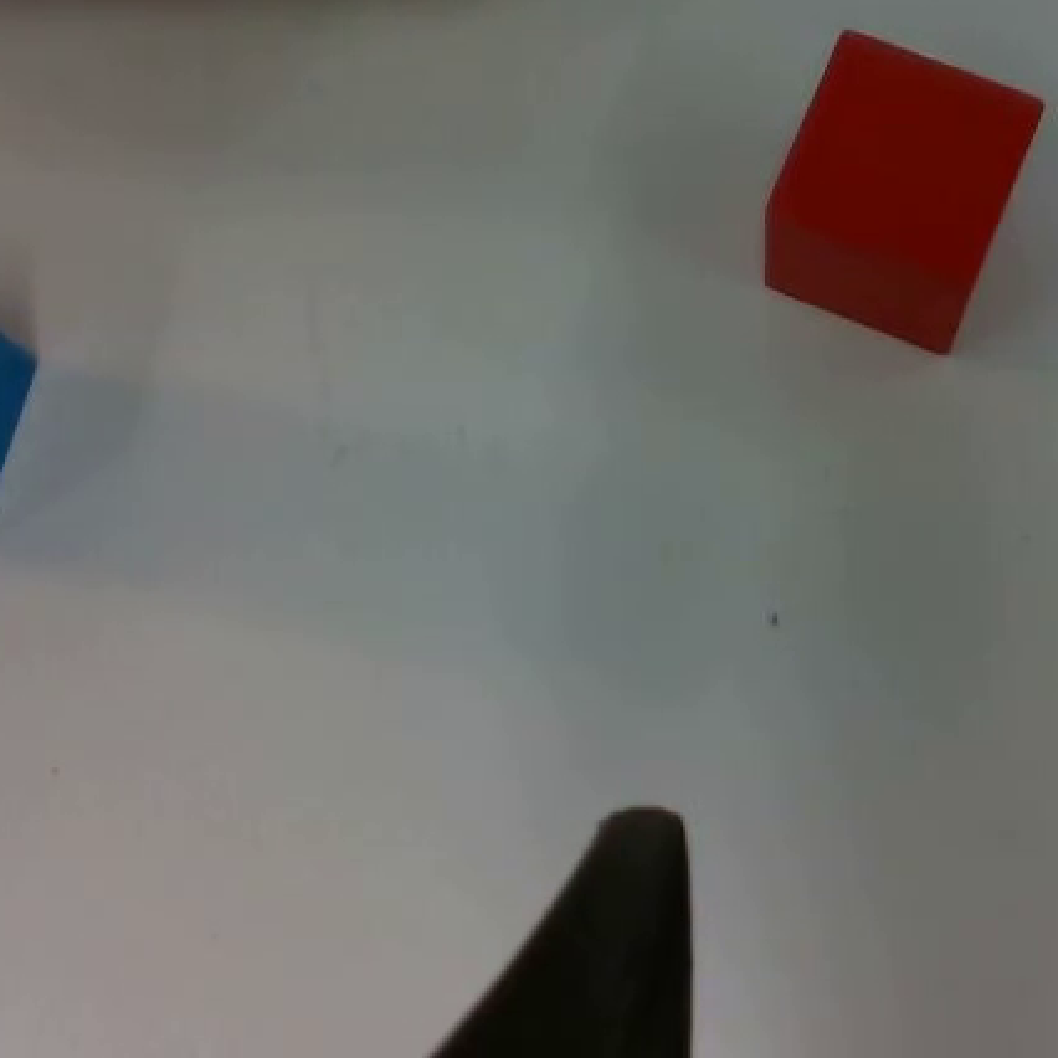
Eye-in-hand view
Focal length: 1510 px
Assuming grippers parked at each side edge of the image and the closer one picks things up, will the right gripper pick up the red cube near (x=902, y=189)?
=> yes
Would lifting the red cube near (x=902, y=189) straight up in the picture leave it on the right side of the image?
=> yes
